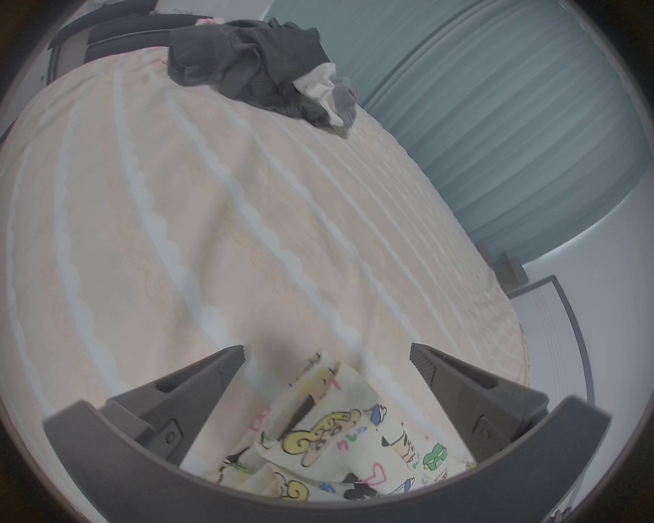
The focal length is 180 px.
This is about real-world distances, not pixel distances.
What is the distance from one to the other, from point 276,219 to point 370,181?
249mm

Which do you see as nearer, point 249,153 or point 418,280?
point 249,153

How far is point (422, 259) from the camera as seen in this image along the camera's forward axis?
315 millimetres

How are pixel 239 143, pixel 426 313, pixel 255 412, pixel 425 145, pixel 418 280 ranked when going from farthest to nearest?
pixel 425 145, pixel 418 280, pixel 426 313, pixel 239 143, pixel 255 412

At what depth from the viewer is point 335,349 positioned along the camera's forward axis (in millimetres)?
139

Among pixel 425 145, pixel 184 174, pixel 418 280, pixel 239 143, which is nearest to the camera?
pixel 184 174

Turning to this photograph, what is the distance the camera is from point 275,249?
14.9 cm

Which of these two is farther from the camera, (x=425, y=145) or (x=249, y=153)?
(x=425, y=145)

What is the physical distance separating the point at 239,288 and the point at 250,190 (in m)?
0.100

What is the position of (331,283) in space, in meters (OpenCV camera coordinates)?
(0.005, 0.020, 0.167)

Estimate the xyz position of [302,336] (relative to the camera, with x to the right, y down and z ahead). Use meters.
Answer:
(-0.018, 0.058, 0.129)

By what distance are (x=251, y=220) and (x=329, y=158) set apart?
211mm

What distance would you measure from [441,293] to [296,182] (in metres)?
0.322

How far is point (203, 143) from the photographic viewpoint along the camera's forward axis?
149 mm

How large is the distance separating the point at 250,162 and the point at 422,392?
0.345 meters

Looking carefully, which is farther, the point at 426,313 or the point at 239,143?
the point at 426,313

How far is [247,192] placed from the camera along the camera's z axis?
157 millimetres

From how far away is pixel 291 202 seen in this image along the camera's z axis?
0.184 m

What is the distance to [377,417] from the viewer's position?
9.8cm

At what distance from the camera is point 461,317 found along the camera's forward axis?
0.328 m

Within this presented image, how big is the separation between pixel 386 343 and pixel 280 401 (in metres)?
0.123

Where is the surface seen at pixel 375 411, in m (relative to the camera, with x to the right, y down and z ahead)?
(0.035, 0.106, 0.100)

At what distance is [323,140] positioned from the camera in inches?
12.14
